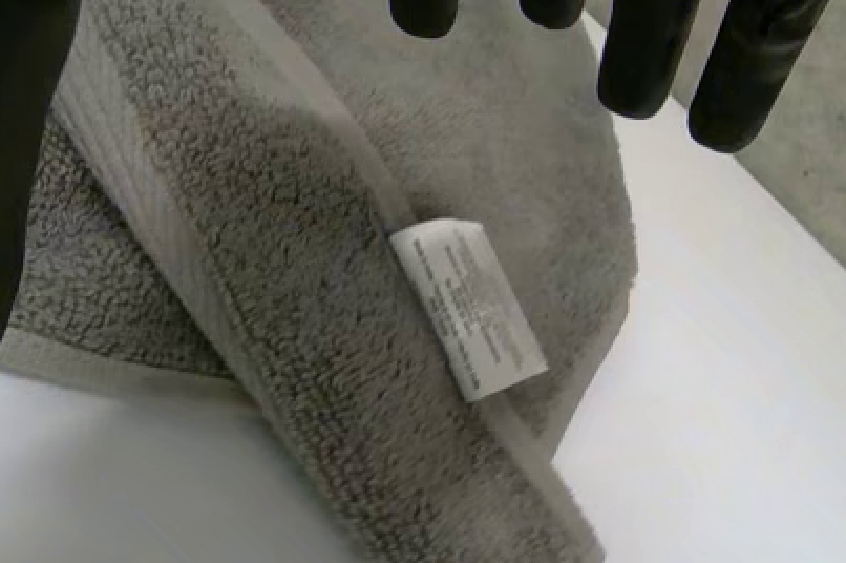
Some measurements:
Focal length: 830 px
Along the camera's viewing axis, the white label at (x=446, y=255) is 21.4 cm out.
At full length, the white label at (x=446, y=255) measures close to 4.7 cm.
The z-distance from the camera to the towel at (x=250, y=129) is 20.0 cm.
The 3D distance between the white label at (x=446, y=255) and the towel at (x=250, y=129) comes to 5.8 cm.
